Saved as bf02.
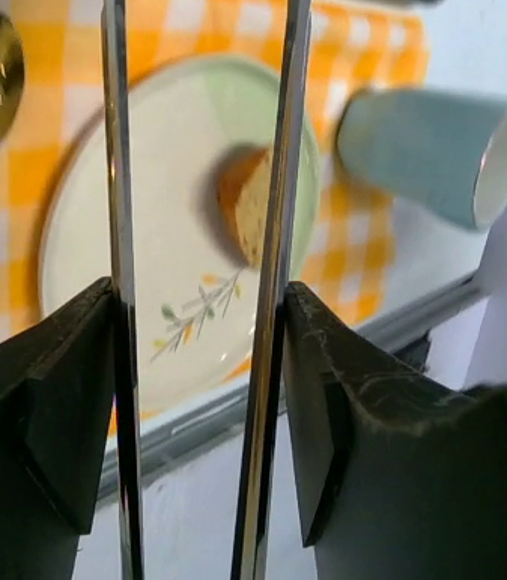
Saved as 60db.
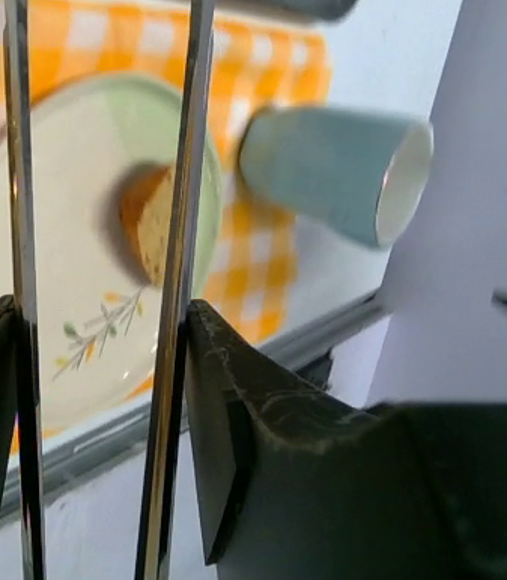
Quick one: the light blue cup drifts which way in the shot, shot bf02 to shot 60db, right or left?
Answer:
left
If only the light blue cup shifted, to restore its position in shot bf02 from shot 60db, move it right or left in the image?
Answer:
right
